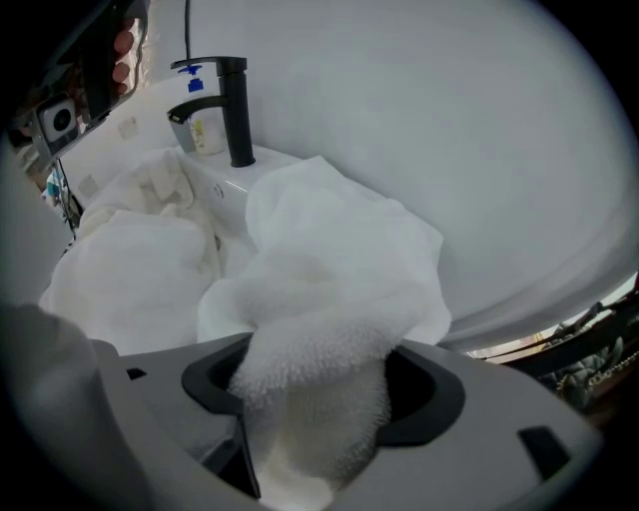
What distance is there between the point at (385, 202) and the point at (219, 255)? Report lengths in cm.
29.3
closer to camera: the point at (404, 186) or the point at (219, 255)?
point at (404, 186)
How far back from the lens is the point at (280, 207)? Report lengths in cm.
16.9
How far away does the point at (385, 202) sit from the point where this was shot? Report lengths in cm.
17.5
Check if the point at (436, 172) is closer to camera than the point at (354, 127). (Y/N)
Y
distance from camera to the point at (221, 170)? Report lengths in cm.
21.7
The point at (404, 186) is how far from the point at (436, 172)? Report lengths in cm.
4.7
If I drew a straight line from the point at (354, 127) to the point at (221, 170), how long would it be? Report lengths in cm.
23.2
